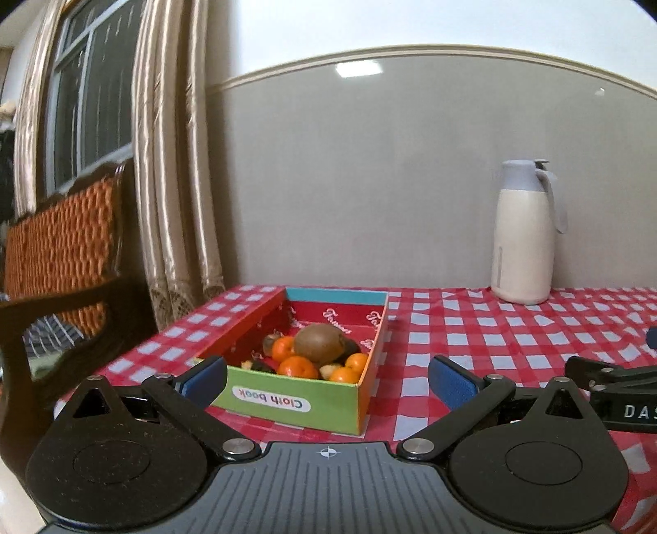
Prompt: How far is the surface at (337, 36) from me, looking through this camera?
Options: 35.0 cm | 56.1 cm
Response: 56.1 cm

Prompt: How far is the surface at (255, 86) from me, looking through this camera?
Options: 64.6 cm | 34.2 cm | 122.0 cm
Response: 64.6 cm

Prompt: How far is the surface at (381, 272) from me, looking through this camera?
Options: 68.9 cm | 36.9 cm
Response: 68.9 cm

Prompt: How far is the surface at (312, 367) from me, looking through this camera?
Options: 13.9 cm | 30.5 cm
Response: 30.5 cm

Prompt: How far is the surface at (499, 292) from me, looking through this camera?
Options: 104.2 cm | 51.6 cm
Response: 51.6 cm

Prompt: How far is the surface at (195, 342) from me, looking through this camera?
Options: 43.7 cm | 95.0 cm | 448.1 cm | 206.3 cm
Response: 43.7 cm

